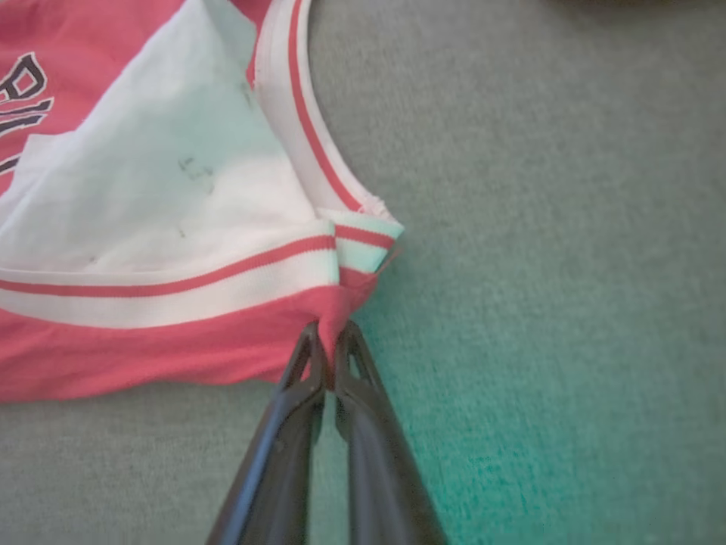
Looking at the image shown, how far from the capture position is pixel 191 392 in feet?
0.38

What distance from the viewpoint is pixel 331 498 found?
10.5cm

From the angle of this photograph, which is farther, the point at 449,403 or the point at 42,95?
the point at 42,95

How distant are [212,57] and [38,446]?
0.490 ft

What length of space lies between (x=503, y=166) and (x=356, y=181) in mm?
47

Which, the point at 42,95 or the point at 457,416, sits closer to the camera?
the point at 457,416

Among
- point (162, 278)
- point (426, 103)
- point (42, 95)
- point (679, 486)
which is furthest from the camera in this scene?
point (42, 95)

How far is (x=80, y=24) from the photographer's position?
0.592 feet

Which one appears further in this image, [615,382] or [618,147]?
[618,147]

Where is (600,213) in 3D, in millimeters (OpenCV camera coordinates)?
(68, -17, 115)

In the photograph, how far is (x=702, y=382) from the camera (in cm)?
9.6

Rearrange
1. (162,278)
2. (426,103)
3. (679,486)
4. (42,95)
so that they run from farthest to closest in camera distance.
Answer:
(42,95) > (426,103) > (162,278) > (679,486)

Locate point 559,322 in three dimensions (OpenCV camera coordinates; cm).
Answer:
(5.4, 1.4, 10.7)

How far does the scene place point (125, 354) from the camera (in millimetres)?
113

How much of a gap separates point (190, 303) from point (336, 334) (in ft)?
0.16

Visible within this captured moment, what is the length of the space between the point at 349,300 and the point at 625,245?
0.08 metres

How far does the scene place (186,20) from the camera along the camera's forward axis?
0.11 m

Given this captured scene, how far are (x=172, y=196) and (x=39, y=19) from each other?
17.2 centimetres

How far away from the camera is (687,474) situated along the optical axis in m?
0.09

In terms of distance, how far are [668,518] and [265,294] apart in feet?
0.38

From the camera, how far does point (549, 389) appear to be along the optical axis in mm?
102

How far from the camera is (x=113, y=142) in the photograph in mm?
113

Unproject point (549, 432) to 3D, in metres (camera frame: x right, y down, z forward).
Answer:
(0.049, 0.042, 0.100)
